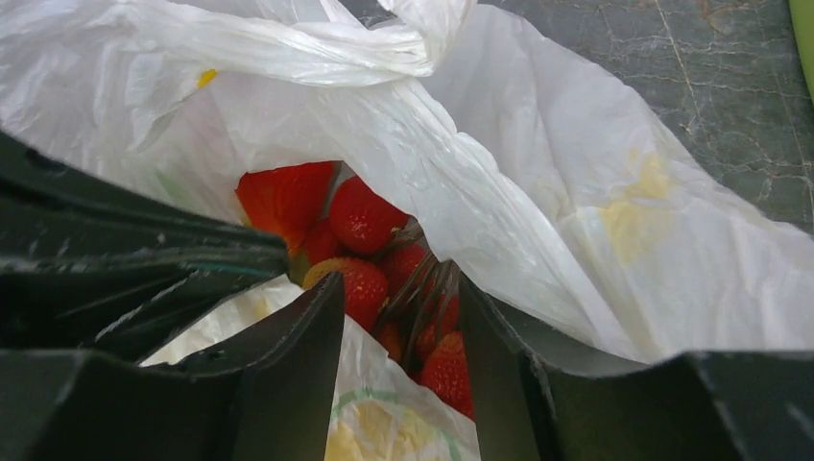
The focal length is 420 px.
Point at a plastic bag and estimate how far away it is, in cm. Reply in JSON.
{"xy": [394, 424], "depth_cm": 15.5}
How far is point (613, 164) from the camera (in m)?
0.194
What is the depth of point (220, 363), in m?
0.069
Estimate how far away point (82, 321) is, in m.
0.119
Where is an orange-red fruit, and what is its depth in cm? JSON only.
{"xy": [366, 220], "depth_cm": 19.2}
